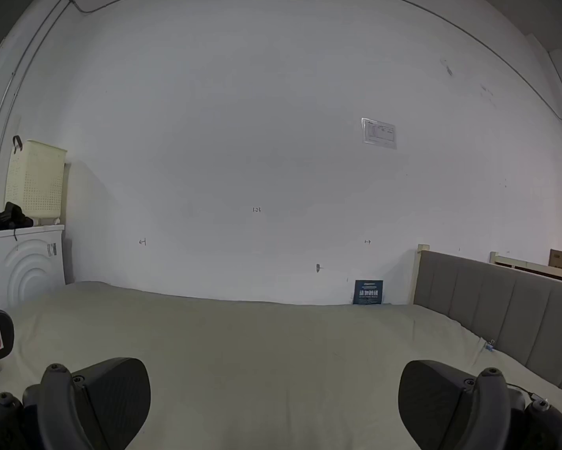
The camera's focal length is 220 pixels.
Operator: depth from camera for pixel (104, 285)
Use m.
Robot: 1.008m
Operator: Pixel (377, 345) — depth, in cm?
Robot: 63.0cm
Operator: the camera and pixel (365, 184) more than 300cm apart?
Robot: Nope
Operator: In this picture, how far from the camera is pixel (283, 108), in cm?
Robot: 114.6cm
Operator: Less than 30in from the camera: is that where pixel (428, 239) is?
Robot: Nope
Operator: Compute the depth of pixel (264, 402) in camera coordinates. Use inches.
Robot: 14.8in
